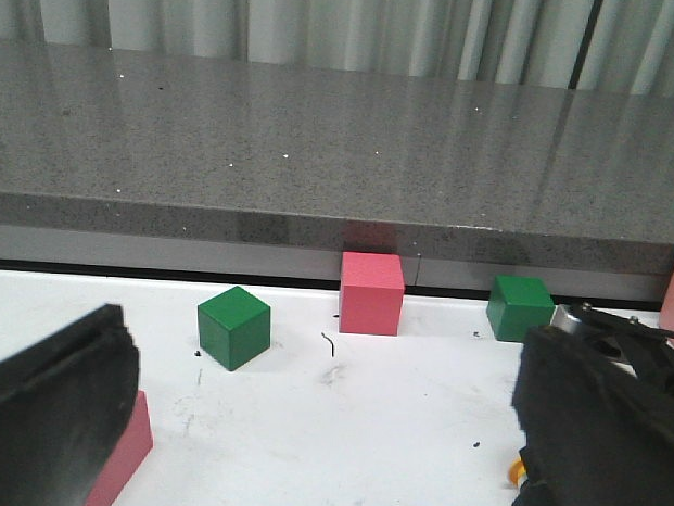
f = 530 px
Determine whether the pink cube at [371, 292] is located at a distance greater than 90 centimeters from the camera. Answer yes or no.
no

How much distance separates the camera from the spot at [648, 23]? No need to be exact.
Somewhere near 104 centimeters.

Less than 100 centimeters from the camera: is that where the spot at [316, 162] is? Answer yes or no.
yes

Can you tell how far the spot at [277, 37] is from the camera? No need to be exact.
Roughly 105 centimeters from the viewpoint.

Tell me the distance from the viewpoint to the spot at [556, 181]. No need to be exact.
Close to 67 centimeters.

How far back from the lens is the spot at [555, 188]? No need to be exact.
It's 65 centimeters away.

